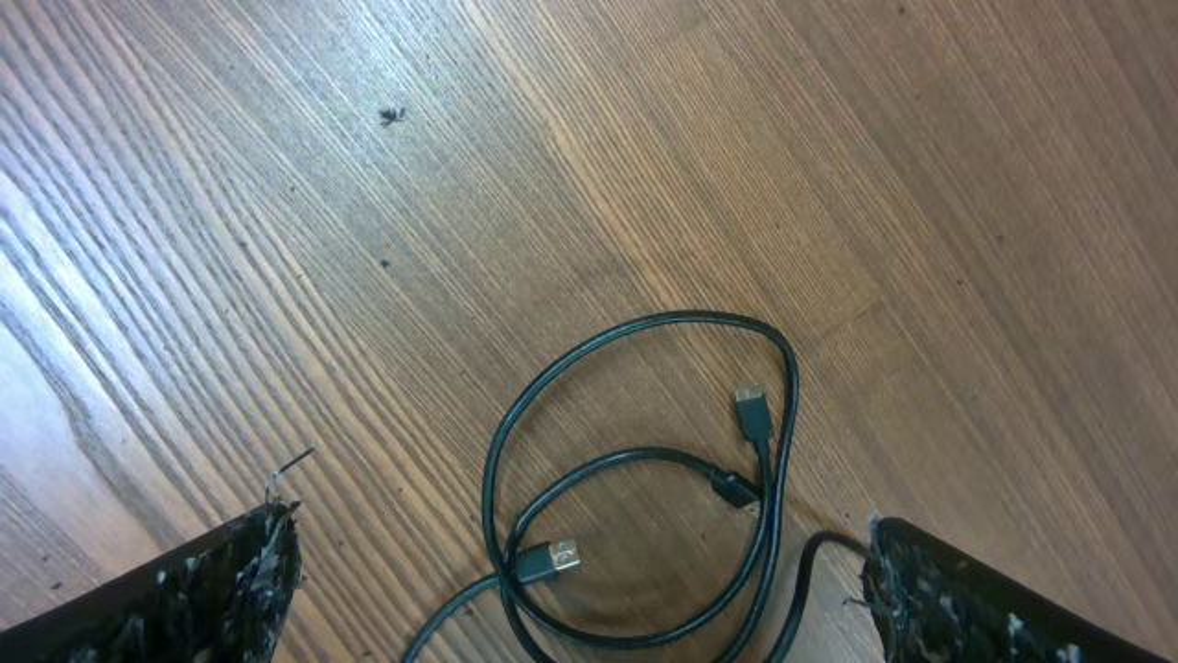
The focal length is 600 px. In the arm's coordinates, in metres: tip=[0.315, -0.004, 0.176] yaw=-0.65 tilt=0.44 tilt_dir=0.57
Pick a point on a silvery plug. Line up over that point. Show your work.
Silvery plug: pixel (551, 557)
Going straight down, the gripper lands at: (523, 388)
Error right in the picture ~ 0.013 m
Error up in the picture ~ -0.083 m
Picture right, in the arm's axes = (cos(yaw), sin(yaw)) = (cos(-0.65), sin(-0.65)) = (0.796, -0.605)
Picture up, in the arm's axes = (-sin(yaw), cos(yaw)) = (0.605, 0.796)
Move = error right * picture right + error up * picture up = 0.013 * (0.796, -0.605) + (-0.083) * (0.605, 0.796) = (-0.040, -0.074) m
New position = tip + move = (0.315, -0.004) + (-0.040, -0.074) = (0.275, -0.078) m
Distance to move = sqrt((-0.040)**2 + (-0.074)**2) = 0.084 m
Lined up already (within 0.02 m)? 0.084 >= 0.02, so no
